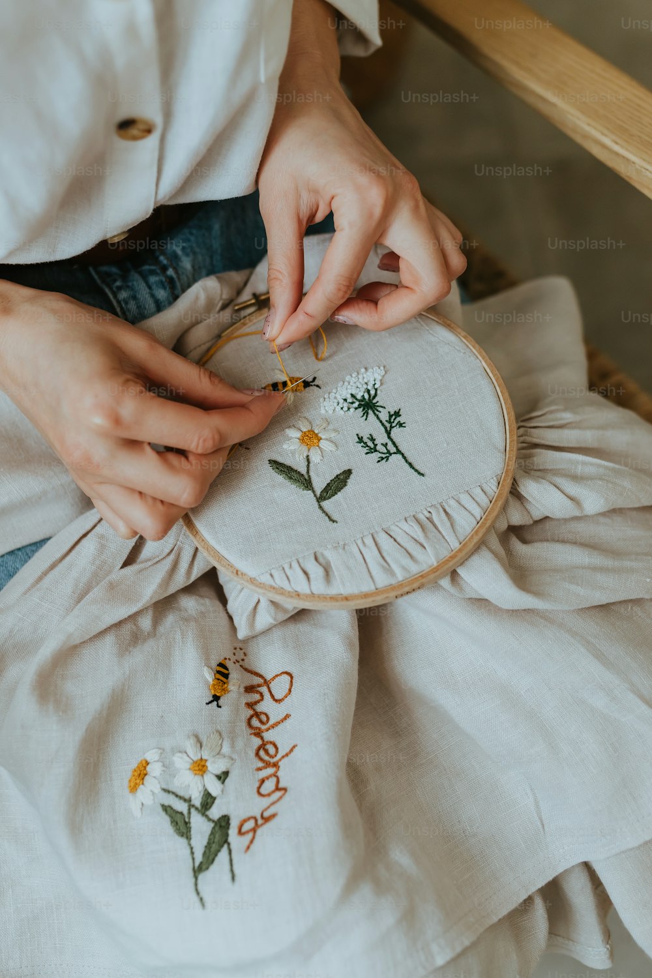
Is pixel column 472, row 386 less than 35 cm out from the lens? Yes or no?

no

Tell me: the wooden embroidery hoop @ column 407, row 582 or pixel column 203, row 319, which is nearer the camera?

wooden embroidery hoop @ column 407, row 582

Measure the straight-line distance from the wooden embroidery hoop @ column 407, row 582 to the orange embroidered lettering @ column 265, row 746. (Unit: centimetres)

10.8

How far does the camera sit from the orange embroidered lettering @ column 265, row 746? (Unit: centimetres)

50.2

